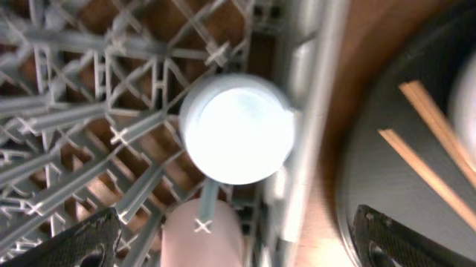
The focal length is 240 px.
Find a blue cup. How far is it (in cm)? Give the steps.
Location: (236, 128)
Edges: (234, 73), (241, 183)
Span in the image = sqrt((241 - 234)^2 + (183 - 73)^2) = 110 px
Physical span: about 6.0 cm
Distance = focal length * physical span / span in the image = 240 * 6.0 / 110 = 13.1 cm
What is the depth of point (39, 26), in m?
0.197
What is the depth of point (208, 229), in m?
0.154
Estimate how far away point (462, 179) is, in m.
0.242
